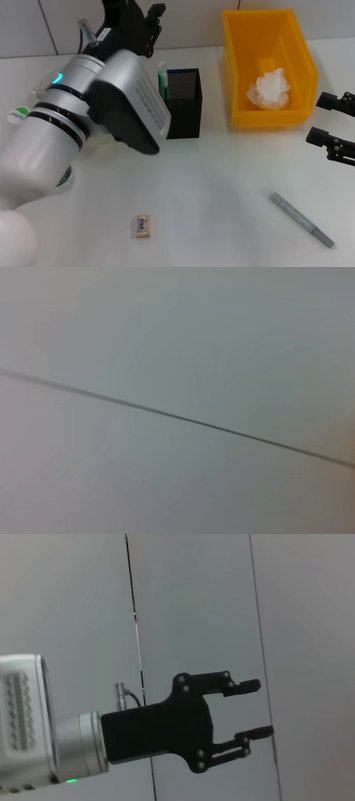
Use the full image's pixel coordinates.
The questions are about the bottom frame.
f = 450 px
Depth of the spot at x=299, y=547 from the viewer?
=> roughly 0.652 metres
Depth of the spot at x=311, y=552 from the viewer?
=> roughly 0.635 metres
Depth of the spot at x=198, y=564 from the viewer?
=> roughly 0.852 metres
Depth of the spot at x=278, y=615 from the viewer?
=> roughly 0.691 metres
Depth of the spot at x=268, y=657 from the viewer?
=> roughly 0.716 metres
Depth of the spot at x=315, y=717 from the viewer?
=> roughly 0.647 metres
